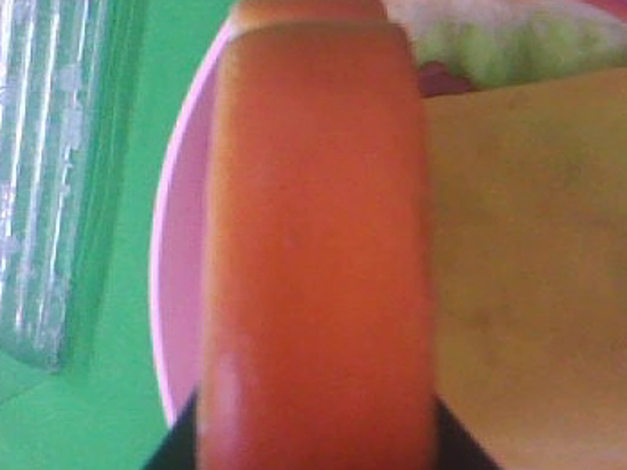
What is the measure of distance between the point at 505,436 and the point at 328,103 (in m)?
0.121

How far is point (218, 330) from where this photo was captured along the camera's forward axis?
0.252ft

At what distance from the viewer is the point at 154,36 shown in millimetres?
264

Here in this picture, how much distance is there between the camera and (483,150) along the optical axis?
17.9 centimetres

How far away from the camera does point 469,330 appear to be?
18.4 centimetres

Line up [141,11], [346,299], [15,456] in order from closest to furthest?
[346,299]
[141,11]
[15,456]

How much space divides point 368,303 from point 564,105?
10.8 cm

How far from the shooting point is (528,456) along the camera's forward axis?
182mm

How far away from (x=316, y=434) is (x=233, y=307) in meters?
0.013

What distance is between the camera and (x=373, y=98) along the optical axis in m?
0.081

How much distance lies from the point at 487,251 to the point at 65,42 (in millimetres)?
164

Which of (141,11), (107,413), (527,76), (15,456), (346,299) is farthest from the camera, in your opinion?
(15,456)

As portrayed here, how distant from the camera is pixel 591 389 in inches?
6.80

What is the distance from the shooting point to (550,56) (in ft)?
0.579

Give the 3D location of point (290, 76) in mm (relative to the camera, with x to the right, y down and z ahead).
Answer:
(-2, -14, 82)

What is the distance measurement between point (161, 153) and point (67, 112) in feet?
0.129

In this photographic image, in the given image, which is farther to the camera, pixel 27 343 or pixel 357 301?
pixel 27 343

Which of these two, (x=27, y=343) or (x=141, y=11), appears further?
(x=27, y=343)

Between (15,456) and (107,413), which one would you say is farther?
(15,456)

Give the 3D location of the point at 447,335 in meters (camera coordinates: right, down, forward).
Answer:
(0.028, 0.021, 0.187)

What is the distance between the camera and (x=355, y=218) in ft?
0.254

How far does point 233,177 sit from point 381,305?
0.017 m

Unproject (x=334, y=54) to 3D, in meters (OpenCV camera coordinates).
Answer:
(0.002, -0.017, 0.084)
